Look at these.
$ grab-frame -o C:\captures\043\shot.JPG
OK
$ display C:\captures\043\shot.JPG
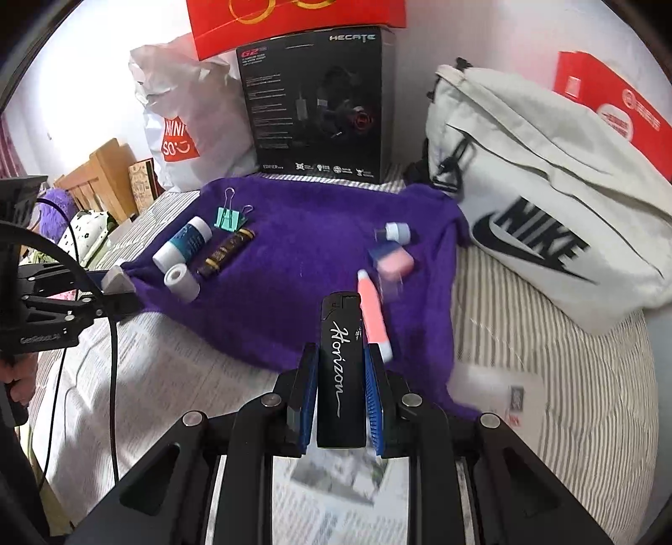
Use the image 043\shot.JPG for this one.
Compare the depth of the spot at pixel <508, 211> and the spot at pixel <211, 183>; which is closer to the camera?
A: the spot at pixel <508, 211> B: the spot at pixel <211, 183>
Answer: A
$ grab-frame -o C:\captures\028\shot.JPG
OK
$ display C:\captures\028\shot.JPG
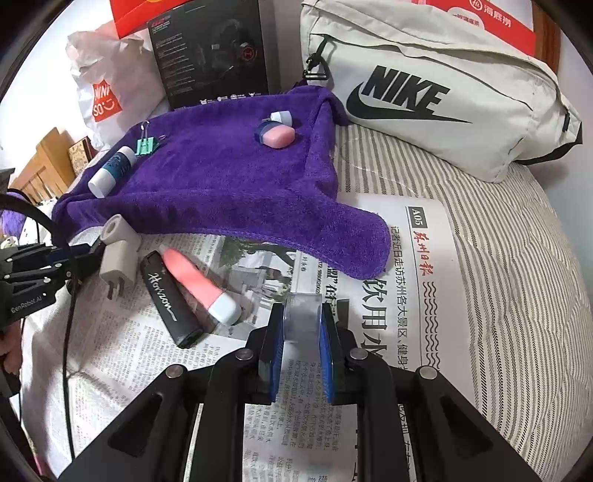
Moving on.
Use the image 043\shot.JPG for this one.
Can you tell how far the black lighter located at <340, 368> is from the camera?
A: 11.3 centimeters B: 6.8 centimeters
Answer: A
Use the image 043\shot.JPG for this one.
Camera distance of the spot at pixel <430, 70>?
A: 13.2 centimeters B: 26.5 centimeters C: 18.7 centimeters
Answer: B
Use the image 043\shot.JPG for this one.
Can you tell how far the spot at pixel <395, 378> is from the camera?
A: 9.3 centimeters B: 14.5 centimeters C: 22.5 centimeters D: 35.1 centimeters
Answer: A
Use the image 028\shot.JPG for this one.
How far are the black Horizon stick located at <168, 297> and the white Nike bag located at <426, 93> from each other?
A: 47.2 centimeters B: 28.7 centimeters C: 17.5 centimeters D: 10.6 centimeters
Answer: B
